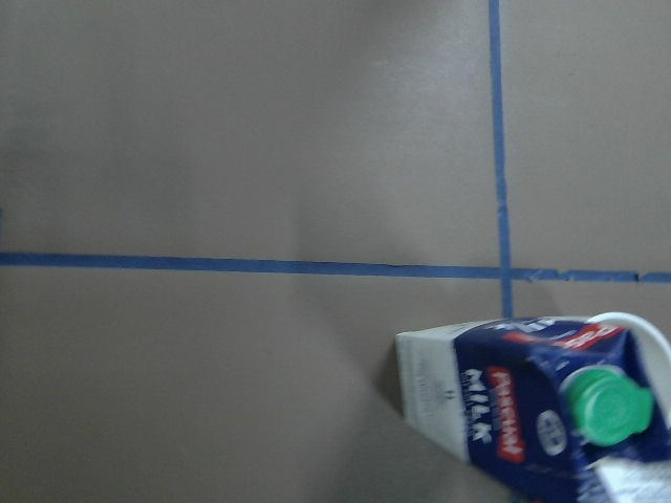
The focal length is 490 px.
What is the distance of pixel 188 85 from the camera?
387mm

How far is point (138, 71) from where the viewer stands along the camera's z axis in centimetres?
38.2

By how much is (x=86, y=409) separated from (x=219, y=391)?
94 mm

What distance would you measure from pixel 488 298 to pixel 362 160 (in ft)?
0.512

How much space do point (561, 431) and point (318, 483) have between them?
0.219 meters

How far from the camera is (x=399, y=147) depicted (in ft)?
1.349

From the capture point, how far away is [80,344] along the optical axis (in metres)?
0.355

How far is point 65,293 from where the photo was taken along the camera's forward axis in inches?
14.05

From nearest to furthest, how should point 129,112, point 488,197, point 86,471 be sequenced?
point 86,471, point 129,112, point 488,197

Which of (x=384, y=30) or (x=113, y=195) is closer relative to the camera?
(x=113, y=195)

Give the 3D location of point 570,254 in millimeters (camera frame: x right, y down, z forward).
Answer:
(206, 0, 428)

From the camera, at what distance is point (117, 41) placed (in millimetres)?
382

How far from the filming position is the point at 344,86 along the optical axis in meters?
0.408

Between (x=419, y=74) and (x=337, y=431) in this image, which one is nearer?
(x=337, y=431)

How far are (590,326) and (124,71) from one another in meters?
0.368

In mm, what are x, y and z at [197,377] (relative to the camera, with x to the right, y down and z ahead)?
(-104, 93, 366)

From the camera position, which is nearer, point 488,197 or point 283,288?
point 283,288

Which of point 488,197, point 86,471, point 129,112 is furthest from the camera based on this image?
point 488,197

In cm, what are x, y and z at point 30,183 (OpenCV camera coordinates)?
(-22.6, -5.2, 36.1)

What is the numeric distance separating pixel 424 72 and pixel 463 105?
0.146ft

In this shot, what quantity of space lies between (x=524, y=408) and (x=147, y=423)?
0.265m

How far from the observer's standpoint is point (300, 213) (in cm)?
39.1

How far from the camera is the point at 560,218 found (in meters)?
0.429
